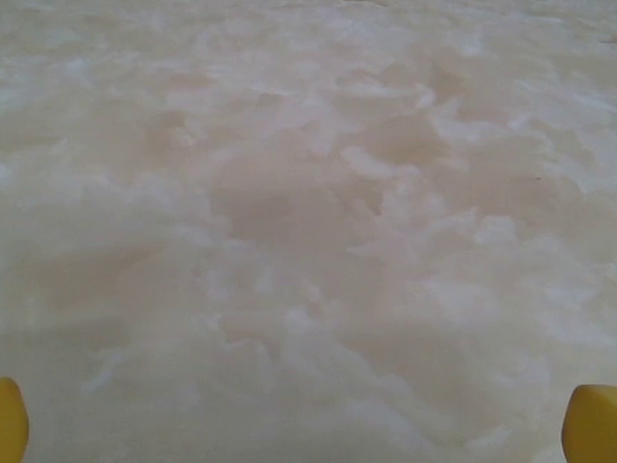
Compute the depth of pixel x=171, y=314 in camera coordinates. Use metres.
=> About 0.184 metres from the camera.
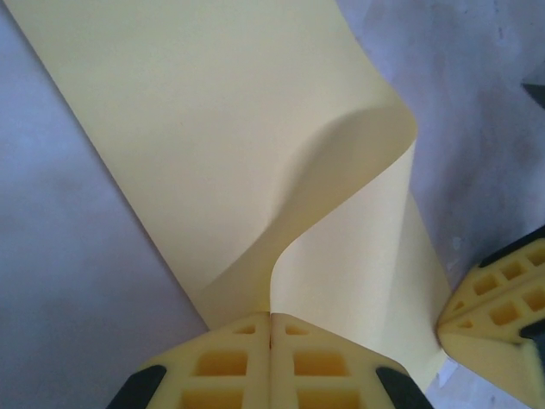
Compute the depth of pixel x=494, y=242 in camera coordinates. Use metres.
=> About 0.176 metres from the camera.
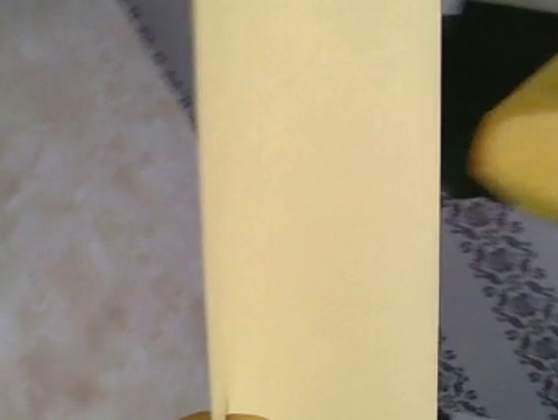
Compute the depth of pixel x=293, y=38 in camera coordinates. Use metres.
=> About 0.125 metres from the camera.
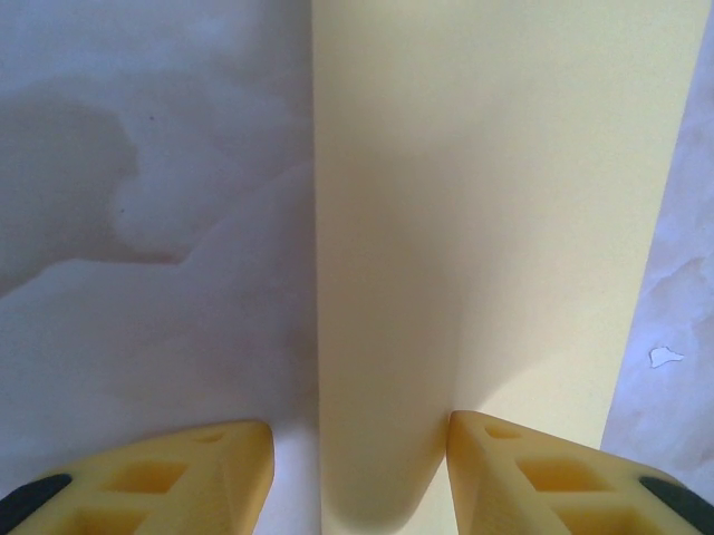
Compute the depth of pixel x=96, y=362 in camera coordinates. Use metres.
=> About 0.069 metres from the camera.
